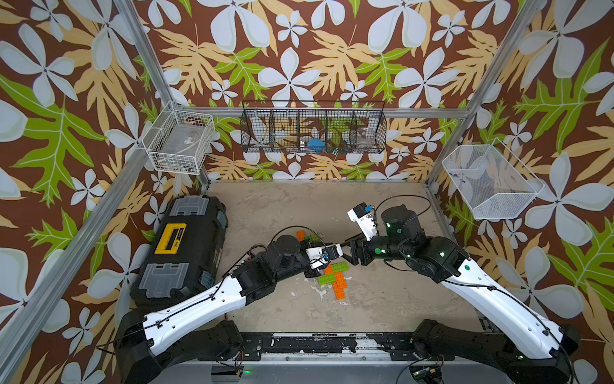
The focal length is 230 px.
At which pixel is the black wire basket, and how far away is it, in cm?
(346, 127), 98.8 cm
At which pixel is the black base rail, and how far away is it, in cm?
(400, 346), 75.7 cm
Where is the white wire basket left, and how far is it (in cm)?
(177, 142), 86.8 cm
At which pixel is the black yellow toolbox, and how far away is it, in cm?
(182, 264), 74.4 cm
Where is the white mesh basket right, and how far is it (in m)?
(484, 175), 0.895 m
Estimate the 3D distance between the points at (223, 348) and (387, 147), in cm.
101.8
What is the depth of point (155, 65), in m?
0.814
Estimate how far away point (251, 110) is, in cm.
92.4
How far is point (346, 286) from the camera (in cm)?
88.2
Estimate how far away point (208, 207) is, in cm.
90.7
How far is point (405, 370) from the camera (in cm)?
71.5
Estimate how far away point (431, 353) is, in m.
0.655
